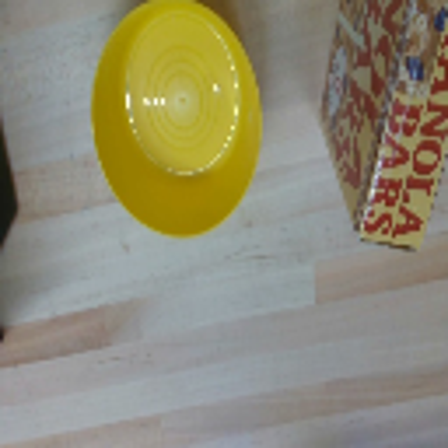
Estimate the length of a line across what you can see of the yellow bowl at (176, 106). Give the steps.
Physical span: about 12.7 cm
Edge pixels: (92, 119), (260, 119)
Apparent span = 260 - 92 = 168 px
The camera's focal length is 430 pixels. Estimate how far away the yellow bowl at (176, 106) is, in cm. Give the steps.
Distance = focal length * physical span / apparent span = 430 * 12.7 / 168 = 32.5 cm
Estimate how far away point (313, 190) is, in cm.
37.0
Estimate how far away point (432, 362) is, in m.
0.42
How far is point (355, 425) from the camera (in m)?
0.45
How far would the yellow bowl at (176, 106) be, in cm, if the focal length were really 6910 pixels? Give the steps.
Distance = focal length * physical span / apparent span = 6910 * 12.7 / 168 = 522.4 cm
